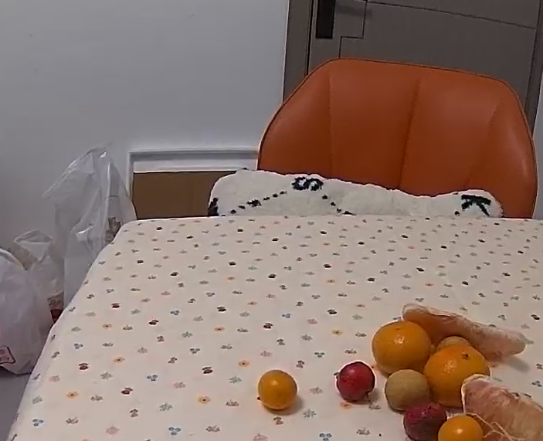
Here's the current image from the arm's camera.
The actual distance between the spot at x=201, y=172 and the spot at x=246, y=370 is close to 147 cm.
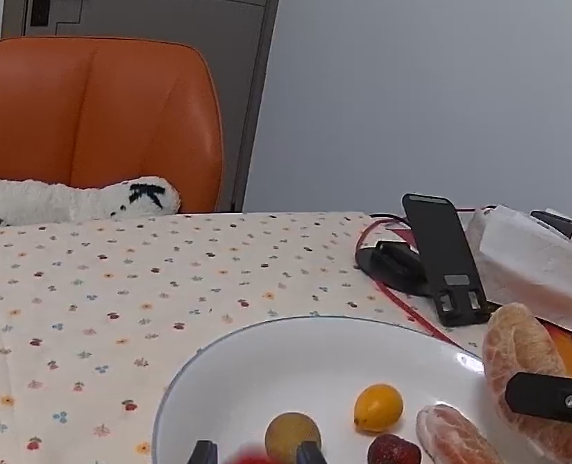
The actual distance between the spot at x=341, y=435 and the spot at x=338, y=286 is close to 18 cm.
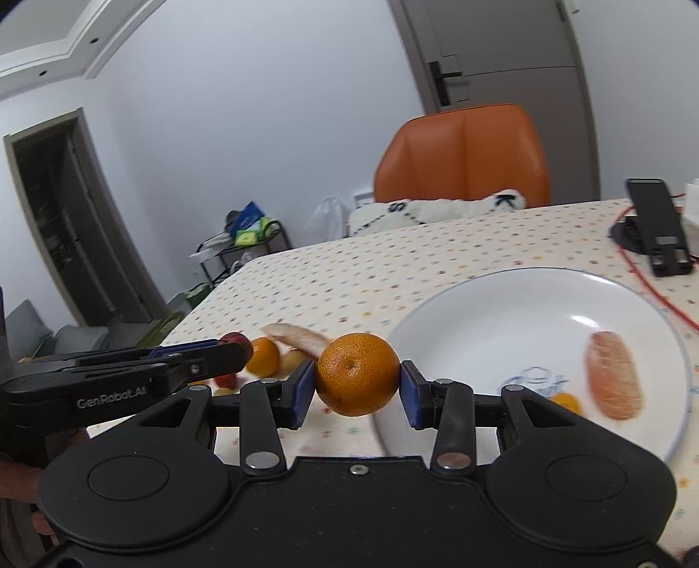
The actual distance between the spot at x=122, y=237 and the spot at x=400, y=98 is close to 234 cm.
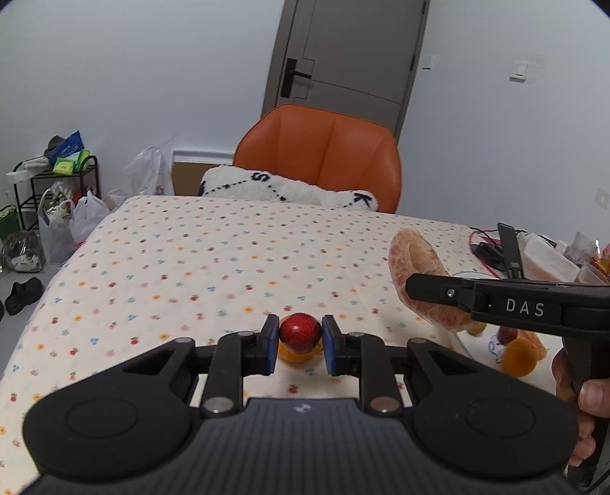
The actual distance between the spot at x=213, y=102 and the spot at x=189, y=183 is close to 49 cm.
